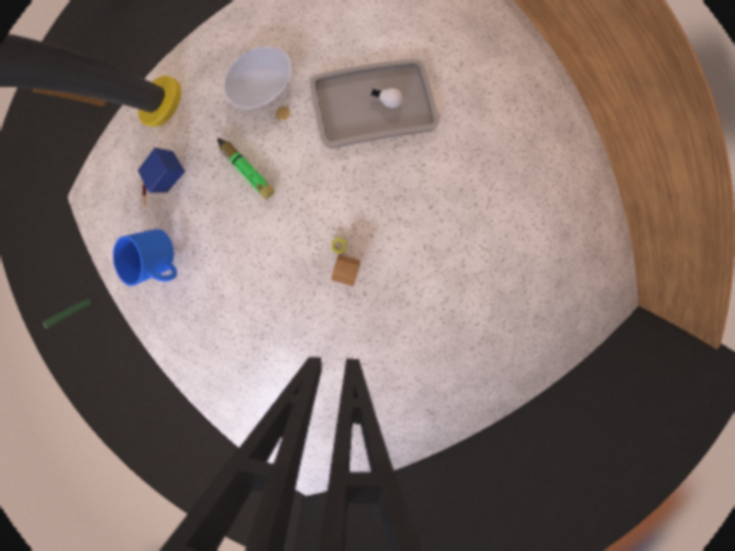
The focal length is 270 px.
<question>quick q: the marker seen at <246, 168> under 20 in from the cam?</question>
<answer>Yes.</answer>
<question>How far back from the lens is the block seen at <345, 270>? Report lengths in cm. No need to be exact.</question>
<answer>Roughly 34 cm.</answer>
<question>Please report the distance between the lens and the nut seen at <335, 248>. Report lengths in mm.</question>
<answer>354 mm from the camera.</answer>
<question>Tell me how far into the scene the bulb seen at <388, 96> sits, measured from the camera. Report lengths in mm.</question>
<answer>284 mm or so.</answer>
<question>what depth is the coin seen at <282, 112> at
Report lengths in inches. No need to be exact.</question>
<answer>Roughly 12 in.</answer>
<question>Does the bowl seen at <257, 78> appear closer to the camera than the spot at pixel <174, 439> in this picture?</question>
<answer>Yes.</answer>
